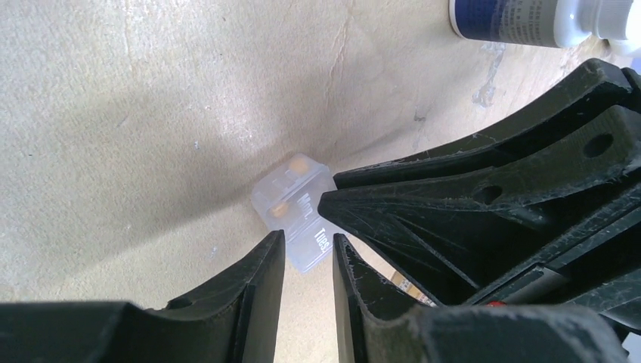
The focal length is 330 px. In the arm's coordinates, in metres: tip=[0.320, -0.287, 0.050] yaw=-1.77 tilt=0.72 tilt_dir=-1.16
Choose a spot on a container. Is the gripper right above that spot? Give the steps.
Container: at (288, 192)
Where the gripper would land: (280, 212)
Gap right in the picture ~ 0.004 m
Gap up in the picture ~ 0.011 m
Picture right, in the arm's axes = (cos(yaw), sin(yaw)) = (cos(-1.77), sin(-1.77)) = (-0.198, -0.980)
Picture up, in the arm's axes = (-sin(yaw), cos(yaw)) = (0.980, -0.198)
Move = gap right * picture right + gap up * picture up = 0.004 * (-0.198, -0.980) + 0.011 * (0.980, -0.198) = (0.010, -0.006) m
New position = tip + move = (0.320, -0.287) + (0.010, -0.006) = (0.330, -0.293) m
Distance to move = sqrt(0.010**2 + (-0.006)**2) = 0.012 m
Lined up (within 0.02 m)? 0.012 < 0.02, so yes
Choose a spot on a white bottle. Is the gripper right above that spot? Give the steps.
White bottle: at (548, 23)
Where the gripper would land: (280, 212)
Gap right in the picture ~ 0.125 m
Gap up in the picture ~ 0.089 m
Picture right, in the arm's axes = (cos(yaw), sin(yaw)) = (cos(-1.77), sin(-1.77)) = (-0.198, -0.980)
Picture up, in the arm's axes = (-sin(yaw), cos(yaw)) = (0.980, -0.198)
Move = gap right * picture right + gap up * picture up = 0.125 * (-0.198, -0.980) + 0.089 * (0.980, -0.198) = (0.062, -0.140) m
New position = tip + move = (0.320, -0.287) + (0.062, -0.140) = (0.382, -0.427) m
Distance to move = sqrt(0.062**2 + (-0.140)**2) = 0.153 m
Lined up (within 0.02 m)? 0.153 >= 0.02, so no
